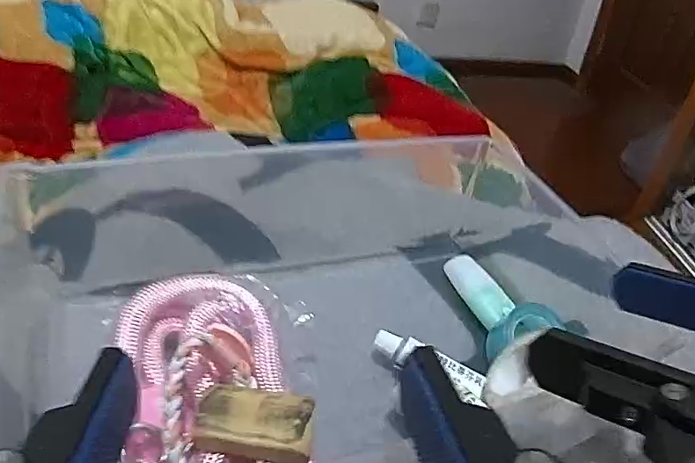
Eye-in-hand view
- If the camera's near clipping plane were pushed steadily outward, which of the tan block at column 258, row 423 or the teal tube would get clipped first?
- The tan block.
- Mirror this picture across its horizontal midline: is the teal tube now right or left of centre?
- Right.
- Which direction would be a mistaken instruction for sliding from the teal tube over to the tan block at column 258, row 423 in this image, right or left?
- Right.
